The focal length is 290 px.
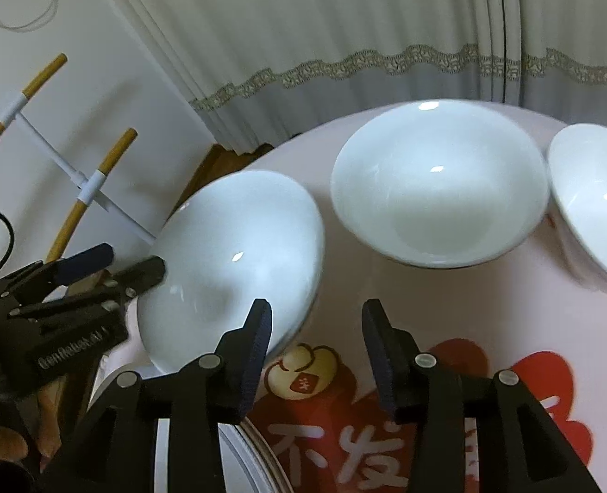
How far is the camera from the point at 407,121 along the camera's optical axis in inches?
5.82

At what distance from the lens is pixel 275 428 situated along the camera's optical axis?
14.0 centimetres

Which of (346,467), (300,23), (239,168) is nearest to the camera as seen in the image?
(346,467)

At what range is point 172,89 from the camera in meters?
1.306

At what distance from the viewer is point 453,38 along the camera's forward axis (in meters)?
0.614

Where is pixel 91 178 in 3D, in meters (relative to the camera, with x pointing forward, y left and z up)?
(0.802, 0.776, 0.237)

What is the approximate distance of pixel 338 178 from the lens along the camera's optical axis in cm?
14.0

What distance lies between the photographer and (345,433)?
4.98 inches

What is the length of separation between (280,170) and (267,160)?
0.025m

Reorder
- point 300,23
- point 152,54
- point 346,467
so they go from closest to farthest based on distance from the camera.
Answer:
point 346,467 < point 300,23 < point 152,54

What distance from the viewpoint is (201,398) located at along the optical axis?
0.187 feet

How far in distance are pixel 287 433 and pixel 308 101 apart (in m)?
1.231

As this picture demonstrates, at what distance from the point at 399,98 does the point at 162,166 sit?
1.238 m

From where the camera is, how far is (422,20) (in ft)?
2.006

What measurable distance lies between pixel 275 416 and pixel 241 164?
152.9cm

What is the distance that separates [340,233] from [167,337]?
13.1cm

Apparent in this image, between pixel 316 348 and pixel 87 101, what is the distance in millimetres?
1450

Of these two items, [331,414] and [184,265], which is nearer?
[331,414]

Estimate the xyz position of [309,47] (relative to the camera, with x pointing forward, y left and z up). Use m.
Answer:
(0.856, -0.017, 0.727)

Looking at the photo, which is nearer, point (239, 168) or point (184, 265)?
point (184, 265)

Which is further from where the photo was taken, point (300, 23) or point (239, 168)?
point (239, 168)

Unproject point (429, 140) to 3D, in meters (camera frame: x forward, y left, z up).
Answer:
(0.149, -0.075, 0.063)

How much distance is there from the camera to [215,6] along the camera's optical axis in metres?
0.737
